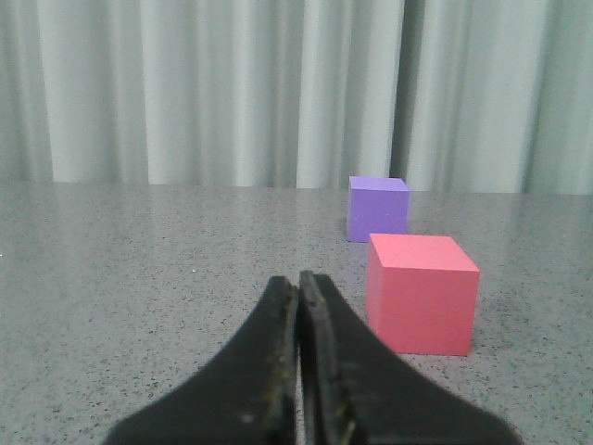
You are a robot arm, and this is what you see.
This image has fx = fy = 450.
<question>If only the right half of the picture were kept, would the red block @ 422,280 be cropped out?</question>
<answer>no</answer>
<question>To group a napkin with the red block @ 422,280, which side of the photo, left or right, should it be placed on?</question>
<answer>right</answer>
